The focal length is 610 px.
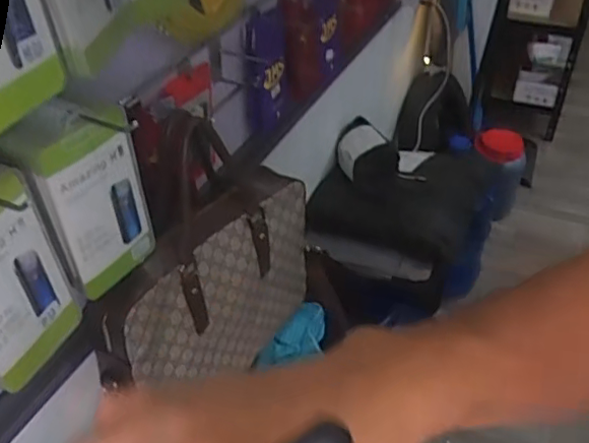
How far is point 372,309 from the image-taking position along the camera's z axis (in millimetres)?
1314

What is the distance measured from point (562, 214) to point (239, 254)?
169.7 cm

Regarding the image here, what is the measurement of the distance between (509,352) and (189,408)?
15.3 centimetres

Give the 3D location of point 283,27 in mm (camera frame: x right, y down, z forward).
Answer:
(-15, -274, 857)

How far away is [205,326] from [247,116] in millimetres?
309

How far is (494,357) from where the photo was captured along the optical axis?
0.28 m

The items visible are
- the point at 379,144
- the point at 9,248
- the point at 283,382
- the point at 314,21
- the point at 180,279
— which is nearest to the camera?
the point at 283,382

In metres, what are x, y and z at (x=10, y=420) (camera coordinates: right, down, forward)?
(-0.287, 0.200, 0.611)

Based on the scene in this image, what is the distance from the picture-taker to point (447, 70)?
5.789 feet

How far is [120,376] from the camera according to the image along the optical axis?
69.1 centimetres

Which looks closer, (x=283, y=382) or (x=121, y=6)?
(x=283, y=382)

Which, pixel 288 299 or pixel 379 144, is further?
pixel 379 144

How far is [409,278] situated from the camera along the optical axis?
1.23 m

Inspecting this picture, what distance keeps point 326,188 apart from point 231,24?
615mm

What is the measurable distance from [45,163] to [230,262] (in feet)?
1.10

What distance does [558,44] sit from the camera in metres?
2.26

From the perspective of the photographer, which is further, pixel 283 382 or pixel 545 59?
pixel 545 59

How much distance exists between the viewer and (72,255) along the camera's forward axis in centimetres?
51.2

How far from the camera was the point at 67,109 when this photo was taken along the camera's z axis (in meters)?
0.47

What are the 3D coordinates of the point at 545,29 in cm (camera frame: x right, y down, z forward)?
(90.5, -68.9, 217.9)

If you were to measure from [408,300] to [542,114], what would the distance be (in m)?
1.39

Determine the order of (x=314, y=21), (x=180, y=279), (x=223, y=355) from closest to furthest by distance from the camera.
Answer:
(x=180, y=279) < (x=223, y=355) < (x=314, y=21)

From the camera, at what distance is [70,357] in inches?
26.25
